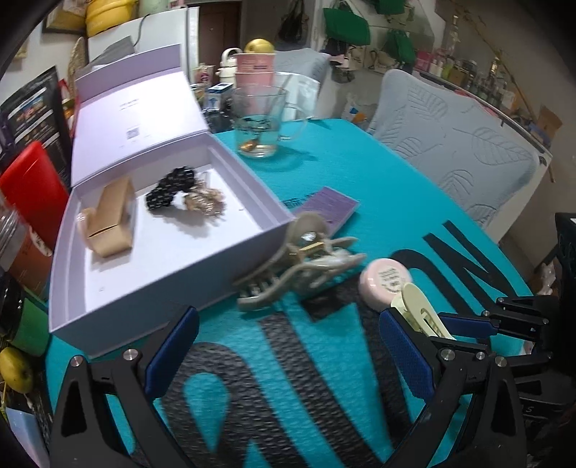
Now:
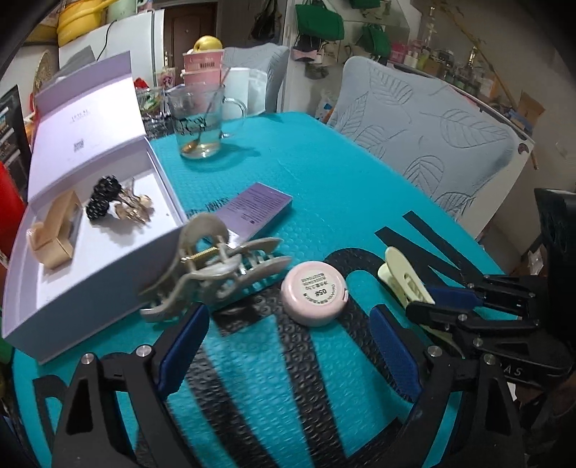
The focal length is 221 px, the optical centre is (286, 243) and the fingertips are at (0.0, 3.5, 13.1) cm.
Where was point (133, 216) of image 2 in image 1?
[204, 208]
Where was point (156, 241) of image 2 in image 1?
[264, 234]
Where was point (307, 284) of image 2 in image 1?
[384, 276]
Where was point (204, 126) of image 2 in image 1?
[267, 127]
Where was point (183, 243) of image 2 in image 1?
[291, 237]
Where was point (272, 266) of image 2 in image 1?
[353, 261]
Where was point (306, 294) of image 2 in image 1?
[384, 285]
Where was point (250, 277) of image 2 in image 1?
[338, 269]
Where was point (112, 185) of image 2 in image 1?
[191, 176]
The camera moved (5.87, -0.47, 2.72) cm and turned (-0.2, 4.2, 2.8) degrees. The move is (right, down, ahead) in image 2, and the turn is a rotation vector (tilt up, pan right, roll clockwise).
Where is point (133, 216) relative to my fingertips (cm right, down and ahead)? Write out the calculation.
In image 1: (204, 208)
Lens distortion: too large to triangulate
Depth ≈ 20.1 cm
Right of the camera ≈ -17.0 cm
Down from the camera ≈ -3.0 cm
Offset = (right, down, depth) - fingertips = (-17.0, -3.0, 20.1) - (0.0, 3.5, 13.1) = (-17.0, -6.5, 7.0) cm
Between the fingers? no
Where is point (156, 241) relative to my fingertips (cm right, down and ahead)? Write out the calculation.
In image 1: (264, 234)
Lens distortion: too large to triangulate
Depth ≈ 12.8 cm
Right of the camera ≈ -8.6 cm
Down from the camera ≈ -0.1 cm
Offset = (right, down, depth) - fingertips = (-8.6, -0.1, 12.8) - (0.0, 3.5, 13.1) = (-8.6, -3.6, -0.3) cm
Between the fingers? no
